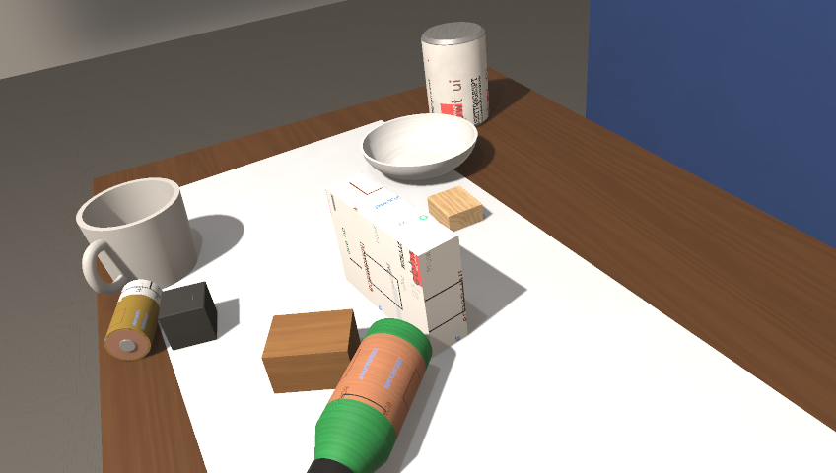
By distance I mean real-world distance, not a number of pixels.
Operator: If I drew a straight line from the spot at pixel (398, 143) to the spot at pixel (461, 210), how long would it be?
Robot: 18.0 cm
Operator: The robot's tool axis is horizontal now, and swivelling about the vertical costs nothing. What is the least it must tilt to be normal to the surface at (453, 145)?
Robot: 54 deg
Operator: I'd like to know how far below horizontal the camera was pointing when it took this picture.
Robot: 34 deg
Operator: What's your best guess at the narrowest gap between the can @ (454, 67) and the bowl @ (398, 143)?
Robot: 2.5 cm
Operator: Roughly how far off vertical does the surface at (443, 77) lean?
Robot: 0 deg
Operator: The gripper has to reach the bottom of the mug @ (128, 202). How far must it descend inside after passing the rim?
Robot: 6.8 cm
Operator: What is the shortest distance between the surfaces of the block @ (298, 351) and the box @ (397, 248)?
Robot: 3.2 cm
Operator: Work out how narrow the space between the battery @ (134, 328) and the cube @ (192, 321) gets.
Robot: 0.9 cm
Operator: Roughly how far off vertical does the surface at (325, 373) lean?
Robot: 0 deg
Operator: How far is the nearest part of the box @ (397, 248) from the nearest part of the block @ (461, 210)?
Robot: 7.4 cm
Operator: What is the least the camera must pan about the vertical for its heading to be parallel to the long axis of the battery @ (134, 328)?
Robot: 5 deg
